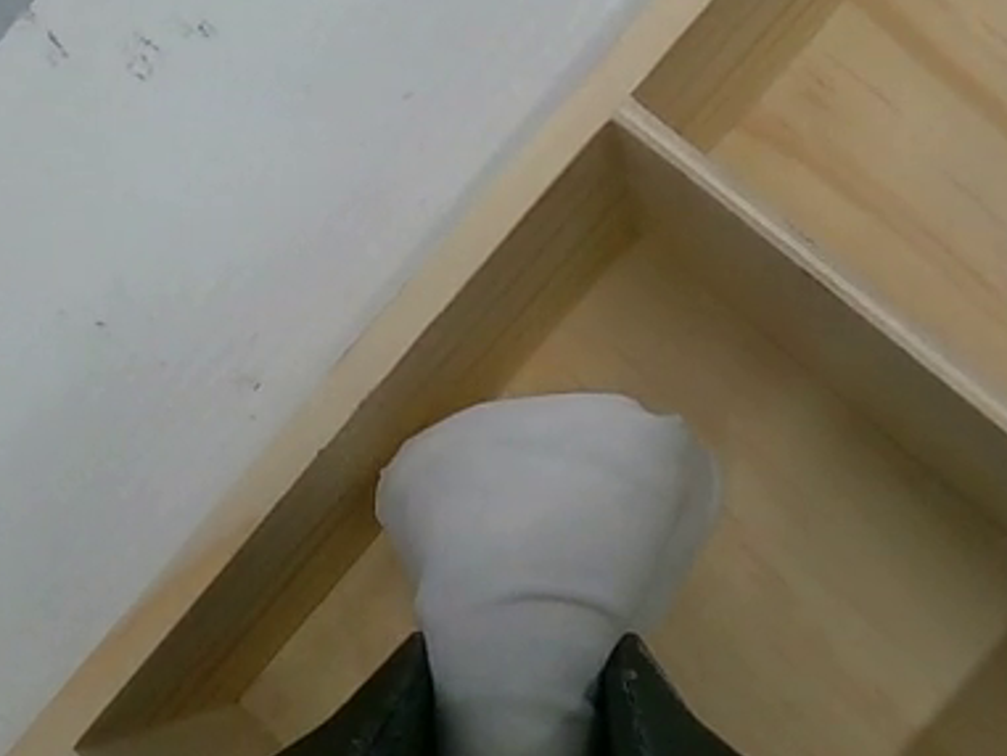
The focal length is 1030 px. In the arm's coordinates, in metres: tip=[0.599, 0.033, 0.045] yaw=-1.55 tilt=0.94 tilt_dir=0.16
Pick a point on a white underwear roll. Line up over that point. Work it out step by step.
White underwear roll: pixel (537, 529)
Spot straight below the gripper: (531, 649)
Offset right in the picture: about 0.003 m
Offset up in the picture: about 0.017 m
Picture right, in the arm's axes = (cos(yaw), sin(yaw)) = (cos(-1.55), sin(-1.55)) = (0.021, -1.000)
Picture up, in the arm's axes = (-sin(yaw), cos(yaw)) = (1.000, 0.021)
Move = offset right * picture right + offset up * picture up = 0.003 * (0.021, -1.000) + 0.017 * (1.000, 0.021) = (0.017, -0.003) m
Goal = tip + move = (0.599, 0.033) + (0.017, -0.003) = (0.616, 0.030) m
Distance to move = sqrt(0.017^2 + (-0.003)^2) = 0.017 m
Already lined up (within 0.02 m)? 0.017 < 0.02, so yes
